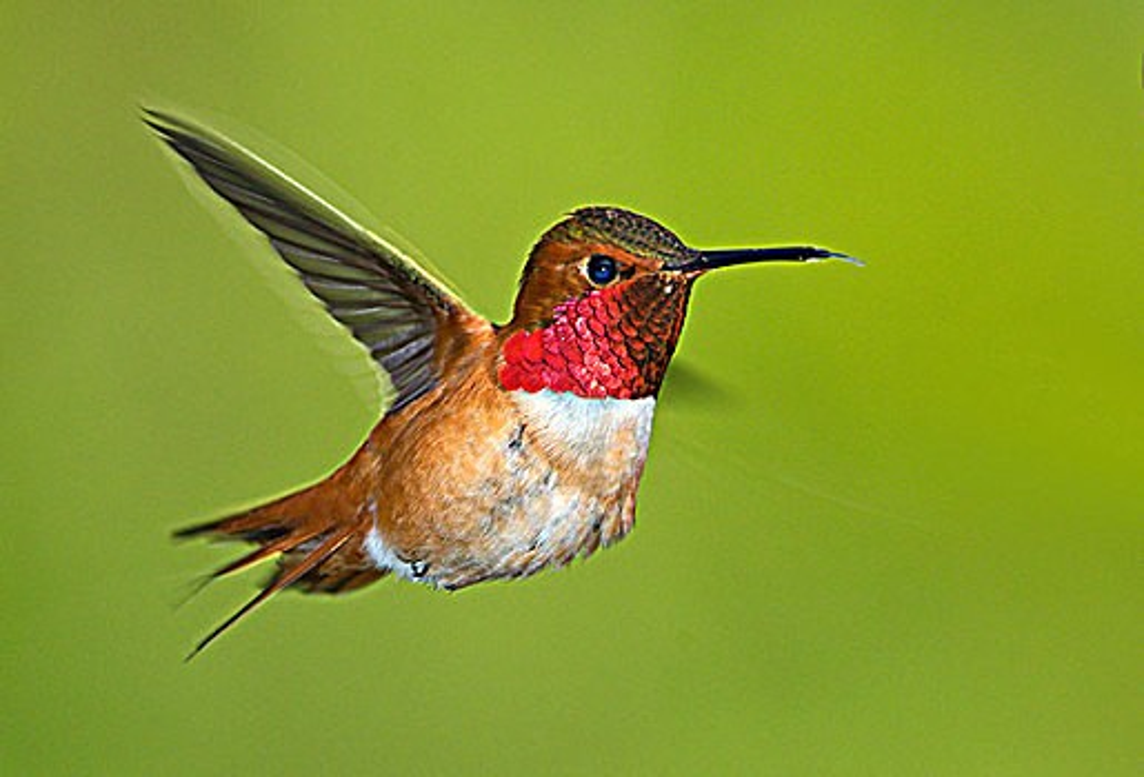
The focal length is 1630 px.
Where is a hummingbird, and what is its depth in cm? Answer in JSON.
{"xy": [469, 389], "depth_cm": 17.0}
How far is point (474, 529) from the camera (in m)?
0.17
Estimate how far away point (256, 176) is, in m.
0.15
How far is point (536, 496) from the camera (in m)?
0.17
